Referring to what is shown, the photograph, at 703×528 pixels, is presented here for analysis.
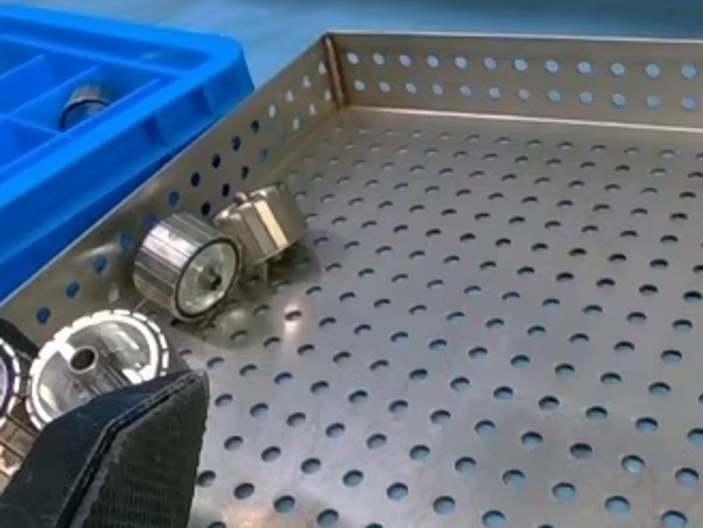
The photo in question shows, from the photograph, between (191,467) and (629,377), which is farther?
(629,377)

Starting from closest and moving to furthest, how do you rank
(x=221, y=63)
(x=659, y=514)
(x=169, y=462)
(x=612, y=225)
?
1. (x=169, y=462)
2. (x=659, y=514)
3. (x=612, y=225)
4. (x=221, y=63)

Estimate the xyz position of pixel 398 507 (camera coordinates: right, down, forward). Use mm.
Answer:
(14, 70, 237)

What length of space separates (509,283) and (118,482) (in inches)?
9.58

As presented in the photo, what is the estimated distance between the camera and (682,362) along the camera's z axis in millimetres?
257

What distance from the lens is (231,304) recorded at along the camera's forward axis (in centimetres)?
33.3

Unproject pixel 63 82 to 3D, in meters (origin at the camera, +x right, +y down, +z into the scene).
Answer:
(-0.158, -0.099, 0.481)

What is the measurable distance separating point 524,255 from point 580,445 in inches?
3.70

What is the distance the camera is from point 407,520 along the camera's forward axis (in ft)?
0.76

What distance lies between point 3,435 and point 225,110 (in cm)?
19.0

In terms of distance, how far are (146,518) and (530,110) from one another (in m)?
0.35

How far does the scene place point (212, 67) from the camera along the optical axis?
374 millimetres

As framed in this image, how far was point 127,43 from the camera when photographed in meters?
0.43

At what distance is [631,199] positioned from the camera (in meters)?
0.33

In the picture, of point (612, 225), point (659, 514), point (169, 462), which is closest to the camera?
point (169, 462)

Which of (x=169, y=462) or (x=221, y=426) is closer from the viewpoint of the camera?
(x=169, y=462)

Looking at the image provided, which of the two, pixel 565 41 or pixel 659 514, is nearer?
pixel 659 514

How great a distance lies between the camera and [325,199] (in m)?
0.38

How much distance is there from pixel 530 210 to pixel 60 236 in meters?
0.18

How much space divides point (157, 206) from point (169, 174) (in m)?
0.01

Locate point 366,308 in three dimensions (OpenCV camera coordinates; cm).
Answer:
(0.6, 1.7, 31.1)

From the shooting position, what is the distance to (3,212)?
0.31m

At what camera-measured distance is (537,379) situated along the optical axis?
0.27m
